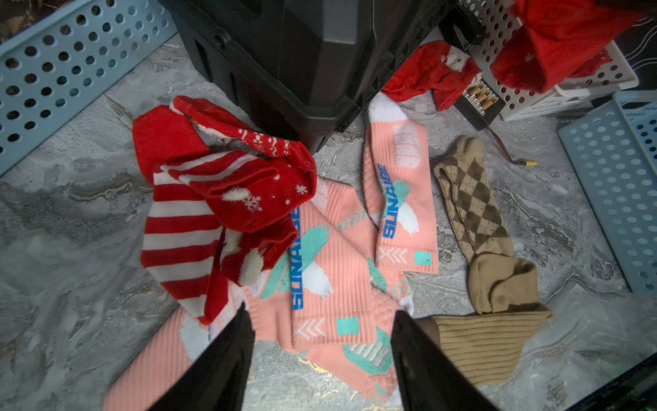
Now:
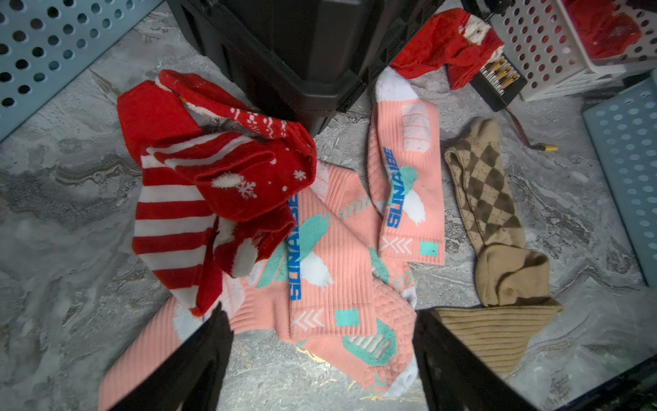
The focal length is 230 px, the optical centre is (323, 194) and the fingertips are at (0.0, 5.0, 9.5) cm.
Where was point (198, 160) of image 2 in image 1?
[209, 176]
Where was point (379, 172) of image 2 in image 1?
[374, 186]
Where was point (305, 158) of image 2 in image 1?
[306, 174]
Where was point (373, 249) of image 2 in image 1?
[370, 259]
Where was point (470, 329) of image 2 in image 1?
[466, 337]
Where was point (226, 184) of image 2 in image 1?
[235, 197]
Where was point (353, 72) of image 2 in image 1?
[349, 98]
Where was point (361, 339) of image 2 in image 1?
[362, 347]
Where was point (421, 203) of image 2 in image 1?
[414, 215]
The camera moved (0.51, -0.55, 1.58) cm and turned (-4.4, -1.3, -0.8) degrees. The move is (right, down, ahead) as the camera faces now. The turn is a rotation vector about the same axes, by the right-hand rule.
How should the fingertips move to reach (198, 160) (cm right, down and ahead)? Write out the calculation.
Same point in image 1: (209, 176)
Lens distortion: small
Without the rotation = (209, 176) rotated by (4.4, 1.3, 0.8) degrees = (215, 157)
Shift in x = 215 − 198 = 17 px
Pixels from centre = 215 − 323 = -108 px
Depth = (focal length × move right − pixels from centre × move ahead) / shift = (230 × 0.51 − (-108) × 1.58) / 17 = (117.3 − (-170.64)) / 17 = 287.94 / 17 = 16.9 cm
Right of the camera ≈ -9.2 cm
Down from the camera ≈ -2.3 cm
Offset = (right, down, depth) − fingertips = (-9.2, -2.3, 16.9) − (0.0, 5.0, 9.5) = (-9.2, -7.3, 7.4) cm
Is that point where the fingertips would close? no
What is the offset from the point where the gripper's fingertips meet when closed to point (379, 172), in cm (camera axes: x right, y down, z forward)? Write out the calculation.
Same point in image 1: (374, 186)
Lens distortion: small
Without the rotation = (374, 186) rotated by (4.4, 1.3, 0.8) degrees = (380, 169)
Shift in y = 169 − 172 = -3 px, too small to triangulate
Depth ≈ 26.1 cm
Right of the camera = (x − centre x) × depth / focal length = (379 − 323) × 26.1 / 230 = 6.4 cm
Down from the camera = (y − centre y) × depth / focal length = (172 − 194) × 26.1 / 230 = -2.5 cm
Offset = (right, down, depth) − fingertips = (6.4, -2.5, 26.1) − (0.0, 5.0, 9.5) = (6.4, -7.5, 16.6) cm
Is that point where the fingertips would close? no
